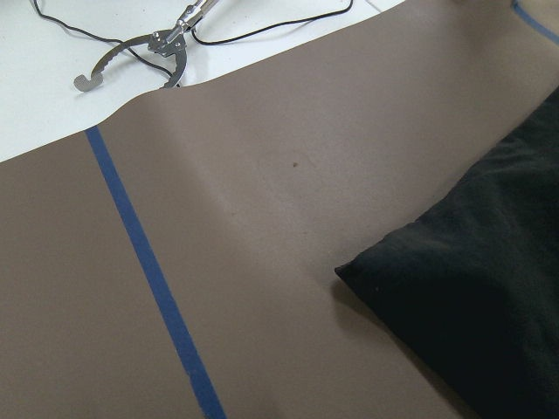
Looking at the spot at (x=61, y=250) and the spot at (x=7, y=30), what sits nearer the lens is the spot at (x=61, y=250).
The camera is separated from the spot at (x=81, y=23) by 22.9 inches.
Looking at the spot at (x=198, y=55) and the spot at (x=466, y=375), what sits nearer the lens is the spot at (x=466, y=375).
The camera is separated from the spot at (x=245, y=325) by 9.3 inches.
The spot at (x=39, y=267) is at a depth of 10.3 inches.
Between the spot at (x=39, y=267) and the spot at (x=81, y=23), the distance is 18.2 inches.
